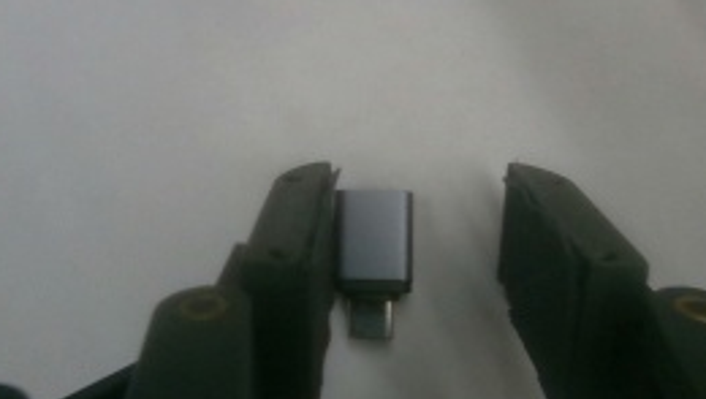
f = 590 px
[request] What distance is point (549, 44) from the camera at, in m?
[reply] 0.117 meters
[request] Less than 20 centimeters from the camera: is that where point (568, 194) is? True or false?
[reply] True
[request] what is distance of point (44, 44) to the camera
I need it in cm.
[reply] 12.2 centimeters
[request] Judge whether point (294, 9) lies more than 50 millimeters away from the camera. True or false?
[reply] True
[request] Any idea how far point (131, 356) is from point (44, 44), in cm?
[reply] 6.6 centimeters
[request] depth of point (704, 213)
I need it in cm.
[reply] 11.2 centimeters
